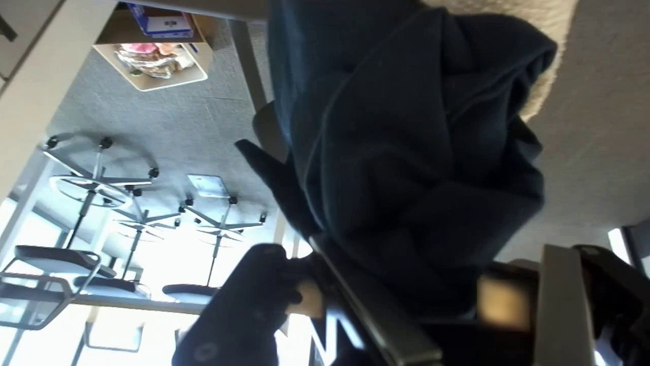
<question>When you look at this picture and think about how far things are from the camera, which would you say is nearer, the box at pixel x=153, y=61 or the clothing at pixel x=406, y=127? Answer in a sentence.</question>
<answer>Between the box at pixel x=153, y=61 and the clothing at pixel x=406, y=127, the one more in the foreground is the clothing.</answer>
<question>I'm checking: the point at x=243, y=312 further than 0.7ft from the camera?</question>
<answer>No</answer>
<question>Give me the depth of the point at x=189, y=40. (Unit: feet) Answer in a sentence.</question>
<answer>Seen from the camera, the point at x=189, y=40 lies at a depth of 5ft.</answer>
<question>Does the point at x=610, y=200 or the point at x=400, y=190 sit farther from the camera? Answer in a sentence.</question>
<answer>Between the point at x=610, y=200 and the point at x=400, y=190, the greater distance from the camera belongs to the point at x=610, y=200.</answer>
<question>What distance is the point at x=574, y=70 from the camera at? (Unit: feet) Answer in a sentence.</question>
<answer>The z-distance from the camera to the point at x=574, y=70 is 5ft.</answer>
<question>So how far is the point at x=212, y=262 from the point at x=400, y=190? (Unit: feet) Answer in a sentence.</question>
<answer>As the crow flies, the point at x=212, y=262 to the point at x=400, y=190 is 13ft.</answer>
